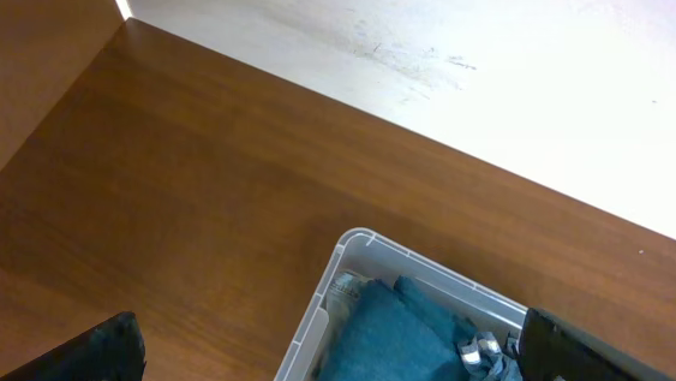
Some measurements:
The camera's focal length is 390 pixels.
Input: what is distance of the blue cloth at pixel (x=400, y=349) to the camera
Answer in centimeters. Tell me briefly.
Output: The blue cloth at pixel (x=400, y=349) has a depth from the camera of 41.0 centimeters.
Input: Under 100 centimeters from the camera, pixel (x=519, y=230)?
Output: Yes.
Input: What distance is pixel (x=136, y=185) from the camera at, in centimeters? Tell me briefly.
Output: The camera is separated from pixel (x=136, y=185) by 55.3 centimeters.
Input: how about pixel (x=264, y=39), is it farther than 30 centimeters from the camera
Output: Yes.
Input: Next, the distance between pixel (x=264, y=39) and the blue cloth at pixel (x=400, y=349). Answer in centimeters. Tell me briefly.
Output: Between pixel (x=264, y=39) and the blue cloth at pixel (x=400, y=349), the distance is 47.1 centimeters.
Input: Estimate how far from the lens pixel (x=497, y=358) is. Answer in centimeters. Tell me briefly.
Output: The z-distance from the camera to pixel (x=497, y=358) is 42.7 centimeters.
